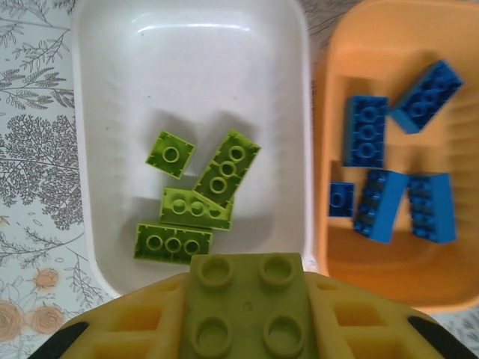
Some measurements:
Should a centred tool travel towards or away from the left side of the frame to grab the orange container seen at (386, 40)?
Away from
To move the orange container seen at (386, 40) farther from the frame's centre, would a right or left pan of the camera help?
Left
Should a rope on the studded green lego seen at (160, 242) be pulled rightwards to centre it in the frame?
Yes
